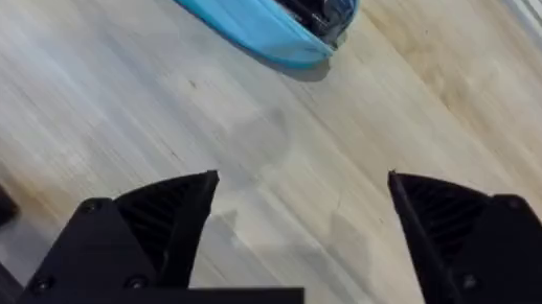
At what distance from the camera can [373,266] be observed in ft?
1.343

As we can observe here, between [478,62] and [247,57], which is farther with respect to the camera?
[478,62]

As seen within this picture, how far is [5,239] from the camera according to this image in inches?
14.53

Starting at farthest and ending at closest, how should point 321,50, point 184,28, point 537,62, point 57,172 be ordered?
point 537,62 > point 184,28 > point 57,172 > point 321,50

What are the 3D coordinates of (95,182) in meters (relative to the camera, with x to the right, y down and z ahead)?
(-0.169, 0.029, 0.385)

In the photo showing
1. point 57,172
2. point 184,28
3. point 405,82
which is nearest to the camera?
point 57,172

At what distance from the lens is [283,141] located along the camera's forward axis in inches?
16.36

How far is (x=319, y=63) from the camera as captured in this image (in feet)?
1.423

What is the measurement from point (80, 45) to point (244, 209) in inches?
9.28

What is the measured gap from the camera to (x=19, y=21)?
397 millimetres

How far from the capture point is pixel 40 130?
38.6cm

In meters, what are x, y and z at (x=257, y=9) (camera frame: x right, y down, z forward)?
(-0.011, -0.129, 0.346)

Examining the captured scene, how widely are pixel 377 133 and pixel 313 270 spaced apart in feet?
0.550

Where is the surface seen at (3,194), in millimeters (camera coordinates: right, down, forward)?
(-244, 39, 370)

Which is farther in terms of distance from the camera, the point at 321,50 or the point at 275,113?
the point at 275,113

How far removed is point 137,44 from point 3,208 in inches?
7.78

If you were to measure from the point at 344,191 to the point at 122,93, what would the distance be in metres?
0.254

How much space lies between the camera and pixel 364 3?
452 mm

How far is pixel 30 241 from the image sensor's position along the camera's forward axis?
37.1 cm

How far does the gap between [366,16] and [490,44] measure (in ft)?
0.555

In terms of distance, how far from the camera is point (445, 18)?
0.465 metres

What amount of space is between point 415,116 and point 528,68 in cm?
18.1

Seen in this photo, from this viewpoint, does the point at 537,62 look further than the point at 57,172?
Yes
